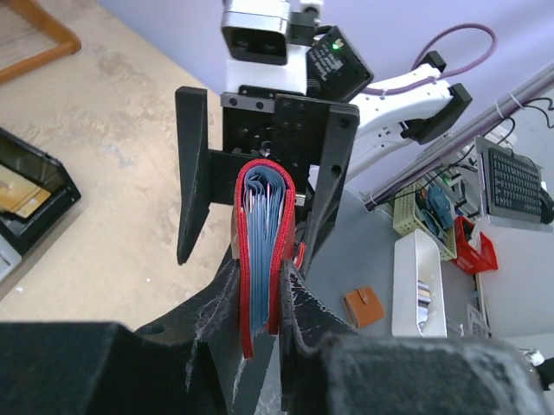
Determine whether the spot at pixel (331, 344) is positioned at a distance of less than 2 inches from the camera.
Yes.
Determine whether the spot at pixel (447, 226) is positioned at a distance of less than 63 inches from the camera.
Yes.
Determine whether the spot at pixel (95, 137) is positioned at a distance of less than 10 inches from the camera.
No.
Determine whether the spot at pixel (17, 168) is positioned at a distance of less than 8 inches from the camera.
No.
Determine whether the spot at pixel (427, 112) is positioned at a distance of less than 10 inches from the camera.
No.
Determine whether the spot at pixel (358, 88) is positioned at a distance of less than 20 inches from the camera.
Yes.
